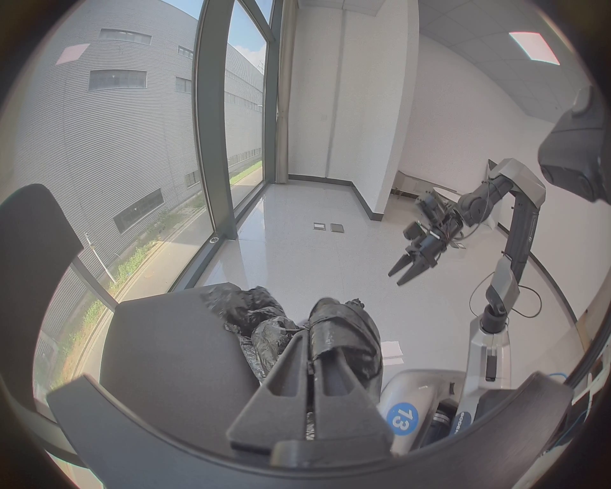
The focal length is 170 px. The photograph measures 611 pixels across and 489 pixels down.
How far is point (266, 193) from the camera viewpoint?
2055 millimetres

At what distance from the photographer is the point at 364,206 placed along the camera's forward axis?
76.60 inches

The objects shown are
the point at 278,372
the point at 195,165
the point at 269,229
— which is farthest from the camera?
the point at 269,229

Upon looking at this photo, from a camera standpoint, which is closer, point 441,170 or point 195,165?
point 195,165

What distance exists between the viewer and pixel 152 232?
607 mm

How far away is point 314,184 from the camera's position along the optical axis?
8.408ft

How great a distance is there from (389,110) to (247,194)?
5.850ft

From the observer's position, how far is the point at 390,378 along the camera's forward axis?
1.830 ft

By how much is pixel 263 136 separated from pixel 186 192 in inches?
66.36

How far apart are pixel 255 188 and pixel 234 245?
45.22 inches

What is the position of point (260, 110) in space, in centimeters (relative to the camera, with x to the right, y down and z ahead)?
(-57.2, -171.9, 171.7)

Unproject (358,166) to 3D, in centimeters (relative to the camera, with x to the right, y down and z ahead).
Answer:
(80.1, -119.1, 228.1)

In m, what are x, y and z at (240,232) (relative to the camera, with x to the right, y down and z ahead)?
(-0.542, -0.106, 1.320)

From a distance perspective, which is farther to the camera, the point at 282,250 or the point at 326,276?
the point at 282,250

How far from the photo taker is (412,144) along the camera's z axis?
1999 mm

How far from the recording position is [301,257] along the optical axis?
1.148m

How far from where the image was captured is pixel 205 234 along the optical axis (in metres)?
1.071

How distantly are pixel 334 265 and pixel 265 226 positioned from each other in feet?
2.286

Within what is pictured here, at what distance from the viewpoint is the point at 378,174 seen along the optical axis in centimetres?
159.1

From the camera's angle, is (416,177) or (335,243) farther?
(416,177)

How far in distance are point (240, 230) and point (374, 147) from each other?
172.5 centimetres

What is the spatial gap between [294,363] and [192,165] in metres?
1.160

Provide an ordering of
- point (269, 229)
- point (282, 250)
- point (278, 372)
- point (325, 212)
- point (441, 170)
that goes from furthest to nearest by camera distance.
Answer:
point (441, 170)
point (325, 212)
point (269, 229)
point (282, 250)
point (278, 372)
